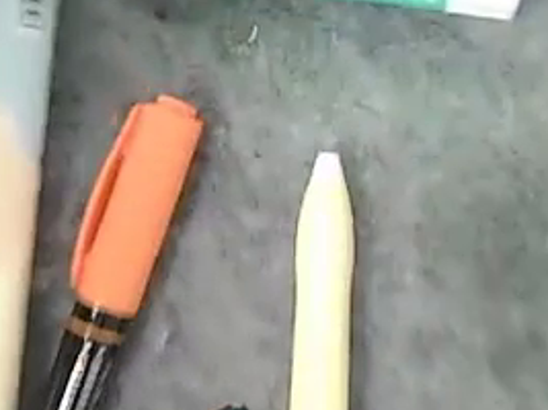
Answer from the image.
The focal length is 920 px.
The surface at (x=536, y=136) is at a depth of 17.8 cm.
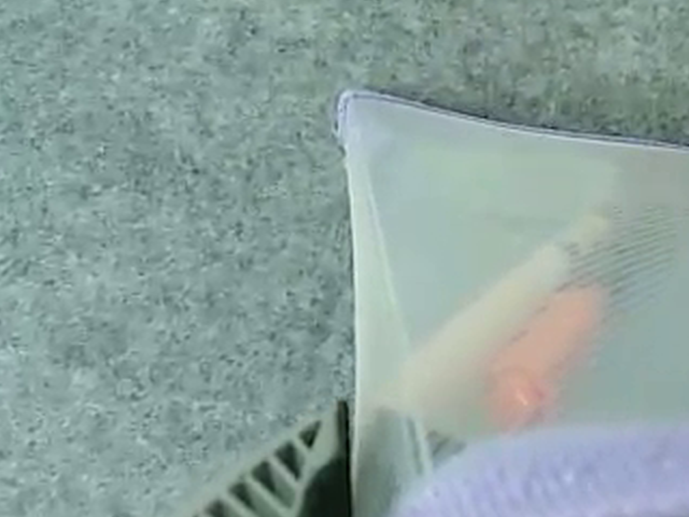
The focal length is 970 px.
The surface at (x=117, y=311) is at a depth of 28.6 cm.
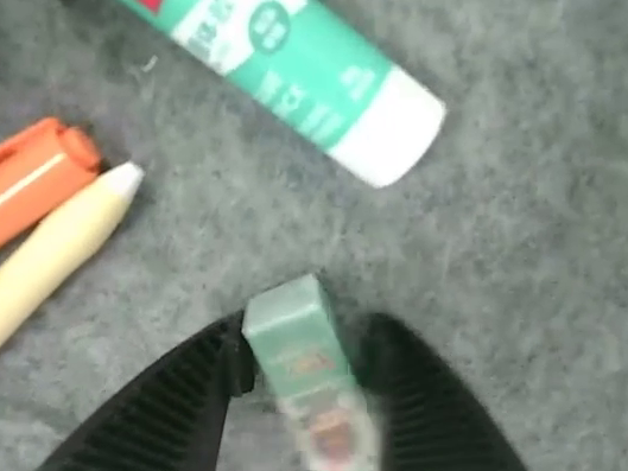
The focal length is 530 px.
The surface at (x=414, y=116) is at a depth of 9.5 cm.
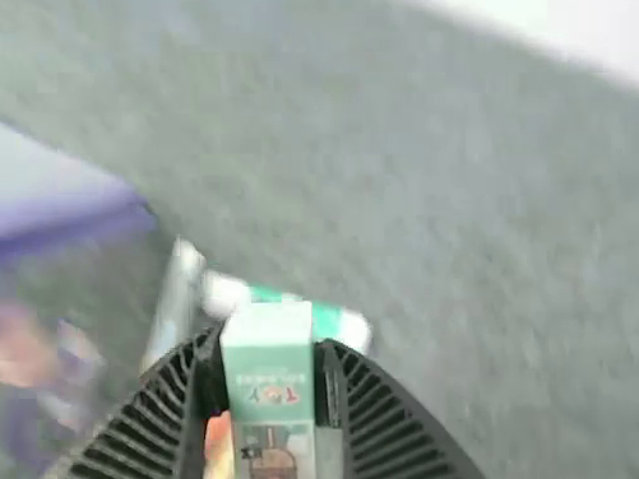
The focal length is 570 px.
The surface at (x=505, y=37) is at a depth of 43.3 cm.
